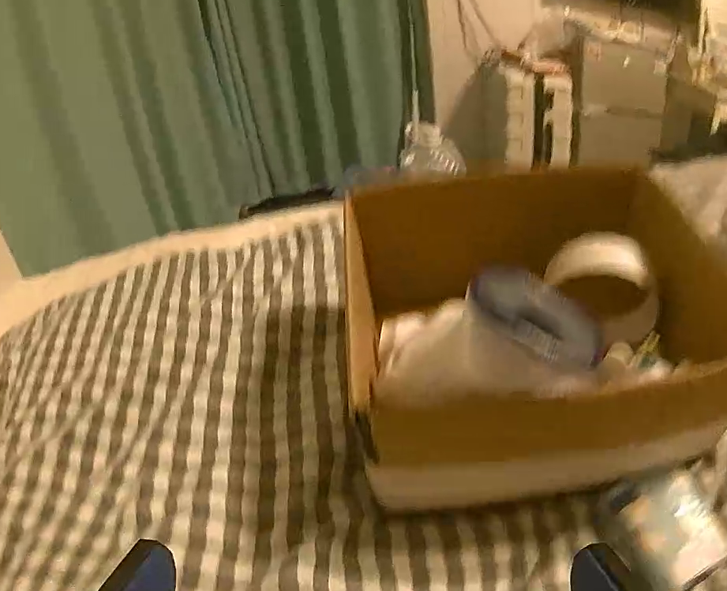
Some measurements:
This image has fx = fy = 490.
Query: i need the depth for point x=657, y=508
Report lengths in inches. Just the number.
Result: 8.4
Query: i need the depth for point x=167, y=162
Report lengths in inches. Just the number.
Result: 58.4
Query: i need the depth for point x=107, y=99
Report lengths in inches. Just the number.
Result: 44.1
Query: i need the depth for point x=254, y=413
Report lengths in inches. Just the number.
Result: 12.3
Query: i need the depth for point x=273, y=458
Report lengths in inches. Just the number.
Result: 11.1
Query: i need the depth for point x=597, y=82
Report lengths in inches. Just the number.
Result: 65.3
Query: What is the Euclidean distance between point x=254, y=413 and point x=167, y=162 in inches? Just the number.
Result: 55.5
